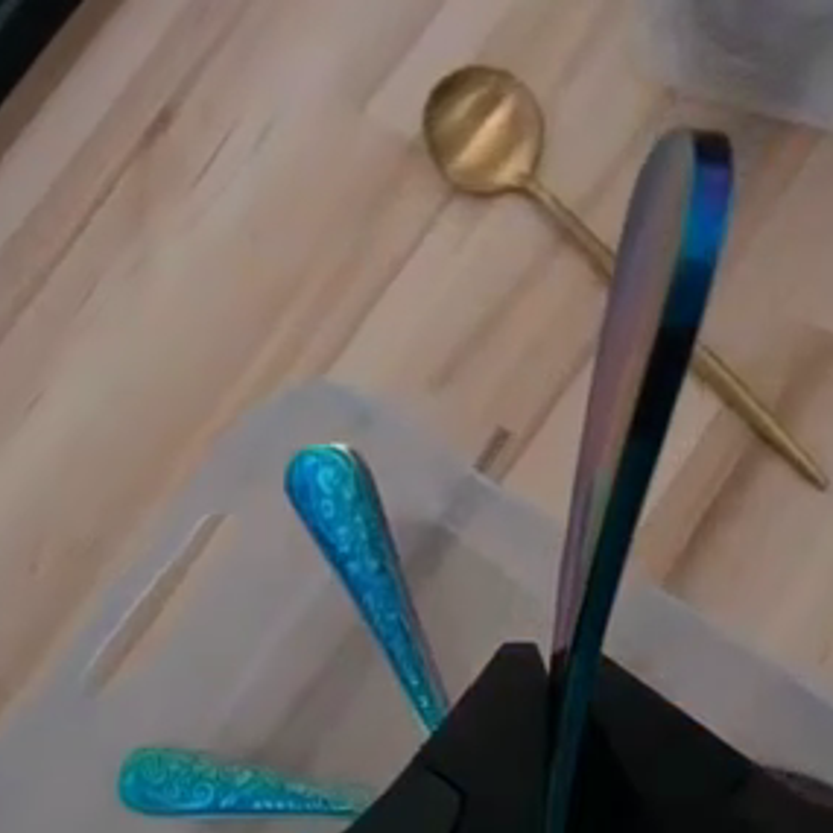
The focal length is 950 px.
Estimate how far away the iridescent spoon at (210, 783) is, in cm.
26.5
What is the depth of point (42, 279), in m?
0.33
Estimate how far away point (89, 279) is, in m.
0.33
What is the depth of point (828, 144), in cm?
29.6
